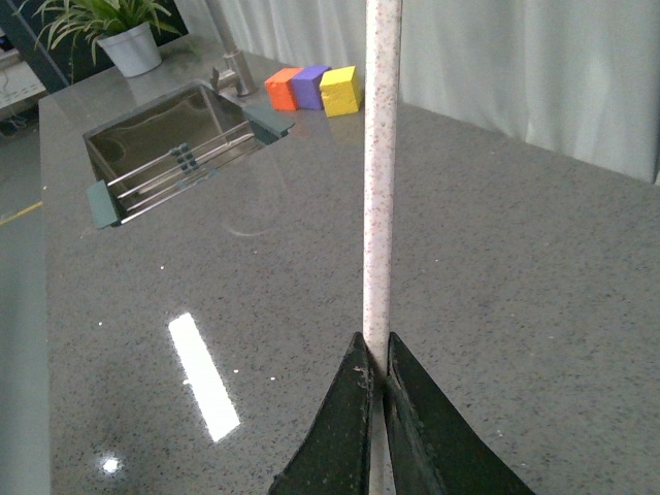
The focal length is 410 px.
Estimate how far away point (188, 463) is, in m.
0.339
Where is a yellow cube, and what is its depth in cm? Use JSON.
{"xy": [340, 87], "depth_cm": 70.9}
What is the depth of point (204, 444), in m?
0.347
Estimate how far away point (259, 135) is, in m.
0.826
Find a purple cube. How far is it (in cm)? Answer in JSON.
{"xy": [305, 81], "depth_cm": 75.6}
